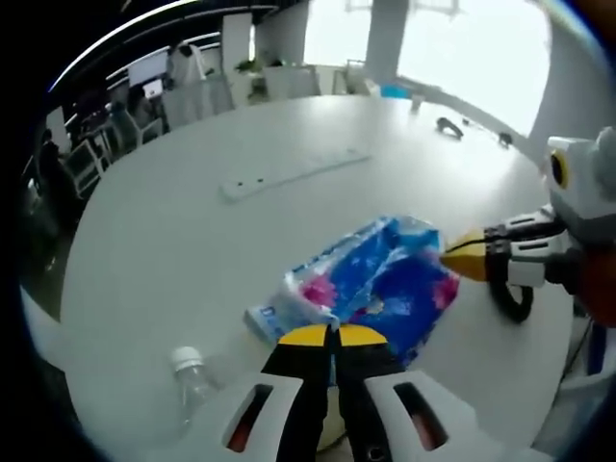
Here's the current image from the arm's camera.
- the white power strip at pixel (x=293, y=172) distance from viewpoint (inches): 13
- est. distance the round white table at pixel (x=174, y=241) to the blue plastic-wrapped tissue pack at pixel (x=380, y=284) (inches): 10
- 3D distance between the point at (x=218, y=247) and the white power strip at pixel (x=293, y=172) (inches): 7
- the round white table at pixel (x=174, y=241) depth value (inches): 9
